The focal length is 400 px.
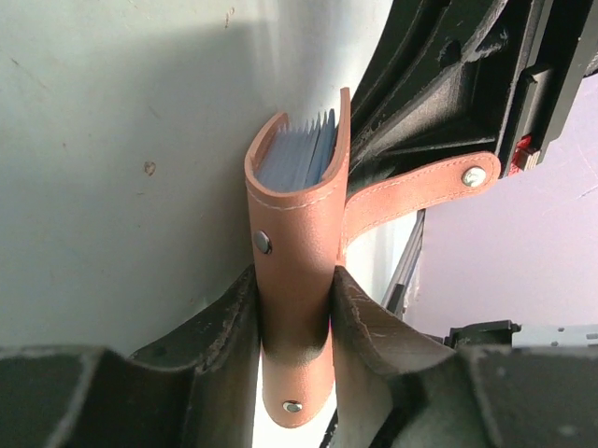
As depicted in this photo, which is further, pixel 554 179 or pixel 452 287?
pixel 452 287

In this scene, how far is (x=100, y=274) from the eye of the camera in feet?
0.313

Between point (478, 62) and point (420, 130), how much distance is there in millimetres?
33

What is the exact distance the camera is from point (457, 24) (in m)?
0.137

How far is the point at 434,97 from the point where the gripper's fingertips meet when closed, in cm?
8.7

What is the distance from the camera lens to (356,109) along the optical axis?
166mm

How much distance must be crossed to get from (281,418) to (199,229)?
75mm

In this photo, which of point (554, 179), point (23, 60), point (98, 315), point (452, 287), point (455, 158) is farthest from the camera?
point (452, 287)

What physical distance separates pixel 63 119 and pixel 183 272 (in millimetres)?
57

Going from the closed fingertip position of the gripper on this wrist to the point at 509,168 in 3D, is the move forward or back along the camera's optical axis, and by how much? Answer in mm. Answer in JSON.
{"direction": "forward", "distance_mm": 25}

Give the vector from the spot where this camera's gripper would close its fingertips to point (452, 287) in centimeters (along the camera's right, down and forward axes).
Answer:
(28.8, 10.1, 59.7)

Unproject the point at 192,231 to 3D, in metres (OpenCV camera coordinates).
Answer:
(-0.033, 0.002, 0.126)

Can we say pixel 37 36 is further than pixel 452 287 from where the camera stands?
No

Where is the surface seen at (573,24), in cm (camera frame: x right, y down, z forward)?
(9.4, -6.9, 13.7)

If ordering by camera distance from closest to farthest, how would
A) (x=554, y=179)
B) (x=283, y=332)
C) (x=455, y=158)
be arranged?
(x=283, y=332) → (x=455, y=158) → (x=554, y=179)

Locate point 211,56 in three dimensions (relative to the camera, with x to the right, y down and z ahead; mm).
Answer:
(-27, -51, 122)

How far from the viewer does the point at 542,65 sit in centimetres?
14.8

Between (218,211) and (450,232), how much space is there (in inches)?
25.01

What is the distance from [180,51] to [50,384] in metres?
0.100

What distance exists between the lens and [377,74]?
163mm

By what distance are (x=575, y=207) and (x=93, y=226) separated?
69.1cm

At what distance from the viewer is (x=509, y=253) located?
67.3 centimetres

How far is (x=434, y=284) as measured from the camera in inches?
29.84

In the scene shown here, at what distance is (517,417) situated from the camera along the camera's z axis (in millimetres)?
30

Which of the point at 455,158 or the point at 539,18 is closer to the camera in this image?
the point at 539,18

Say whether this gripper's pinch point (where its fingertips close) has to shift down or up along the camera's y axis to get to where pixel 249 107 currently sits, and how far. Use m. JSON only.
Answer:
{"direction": "up", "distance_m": 0.061}

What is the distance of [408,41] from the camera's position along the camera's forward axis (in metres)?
0.155
